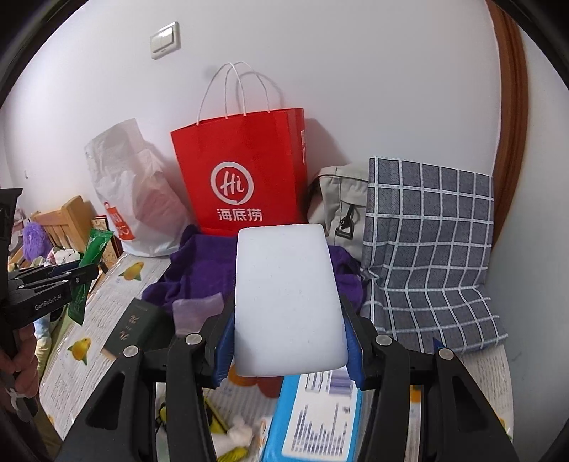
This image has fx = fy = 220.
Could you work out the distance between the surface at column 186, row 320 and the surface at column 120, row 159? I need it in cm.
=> 32.1 cm
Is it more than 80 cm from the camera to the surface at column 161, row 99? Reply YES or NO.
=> NO
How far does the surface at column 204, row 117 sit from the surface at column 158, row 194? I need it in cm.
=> 20.3 cm
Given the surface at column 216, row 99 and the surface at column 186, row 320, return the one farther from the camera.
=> the surface at column 216, row 99
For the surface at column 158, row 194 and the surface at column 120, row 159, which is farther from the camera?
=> the surface at column 158, row 194
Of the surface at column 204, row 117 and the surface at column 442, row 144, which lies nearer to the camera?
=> the surface at column 442, row 144
